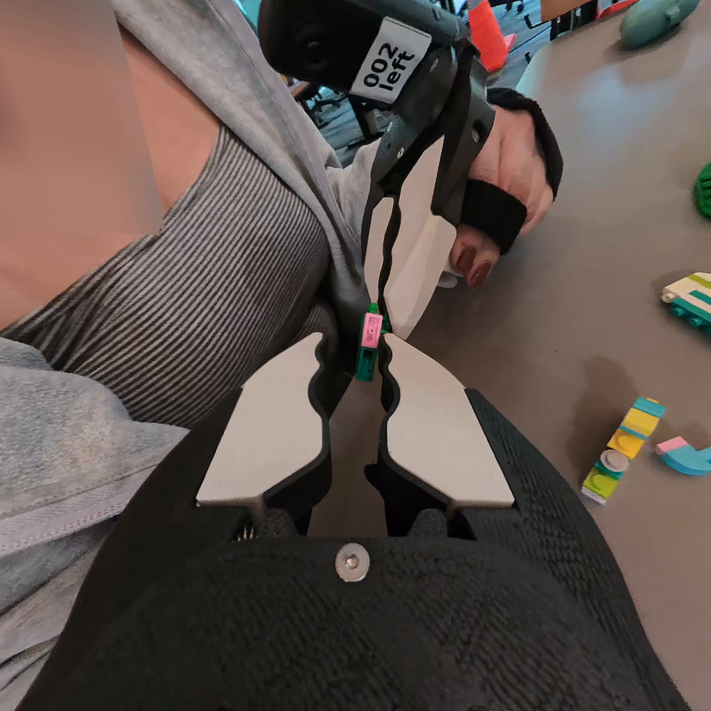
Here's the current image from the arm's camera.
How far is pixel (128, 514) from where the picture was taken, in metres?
0.061
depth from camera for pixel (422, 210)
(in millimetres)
133
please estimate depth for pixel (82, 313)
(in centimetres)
16.0
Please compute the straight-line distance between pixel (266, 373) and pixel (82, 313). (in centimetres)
13.4
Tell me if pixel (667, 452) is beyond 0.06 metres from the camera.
yep
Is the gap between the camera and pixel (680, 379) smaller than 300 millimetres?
yep
